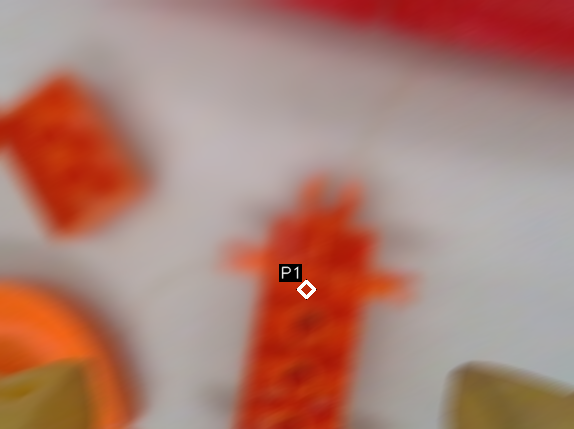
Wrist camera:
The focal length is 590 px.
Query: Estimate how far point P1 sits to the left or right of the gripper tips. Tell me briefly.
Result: Roughly 10 mm to the right for point P1.
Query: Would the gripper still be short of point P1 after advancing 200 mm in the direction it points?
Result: no
